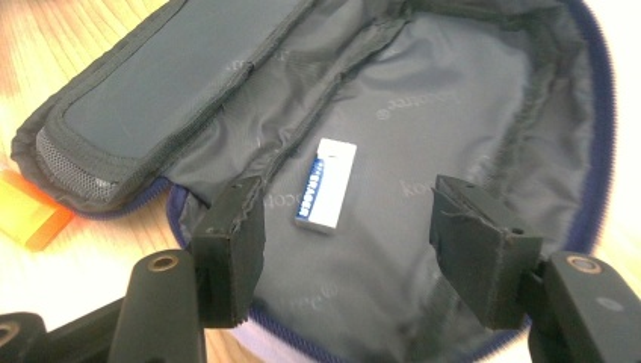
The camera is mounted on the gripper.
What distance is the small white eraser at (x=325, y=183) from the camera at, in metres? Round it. ~0.15 metres
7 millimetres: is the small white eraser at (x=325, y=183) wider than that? yes
